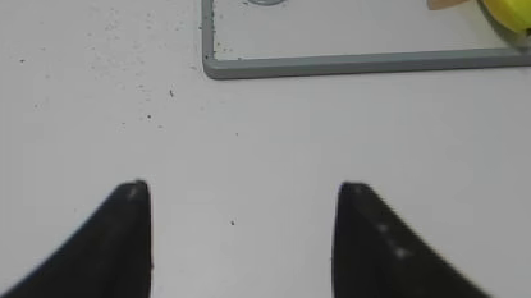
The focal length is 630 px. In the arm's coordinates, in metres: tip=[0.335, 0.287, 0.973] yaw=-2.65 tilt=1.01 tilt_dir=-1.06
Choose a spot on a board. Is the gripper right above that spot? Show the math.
Board: at (396, 37)
Spot straight below the gripper: below the picture
Offset right in the picture ≈ 0.097 m
Offset up in the picture ≈ 0.218 m
Picture right, in the arm's axes = (cos(yaw), sin(yaw)) = (cos(-2.65), sin(-2.65)) = (-0.882, -0.472)
Picture up, in the arm's axes = (-sin(yaw), cos(yaw)) = (0.472, -0.882)
Move = offset right × picture right + offset up × picture up = 0.097 × (-0.882, -0.472) + 0.218 × (0.472, -0.882) = (0.017, -0.238) m
Target = tip + move = (0.335, 0.287) + (0.017, -0.238) = (0.352, 0.049) m
Distance to move = √(0.017² + (-0.238)²) = 0.239 m
Lined up (within 0.02 m)? 0.239 ≥ 0.02, so no
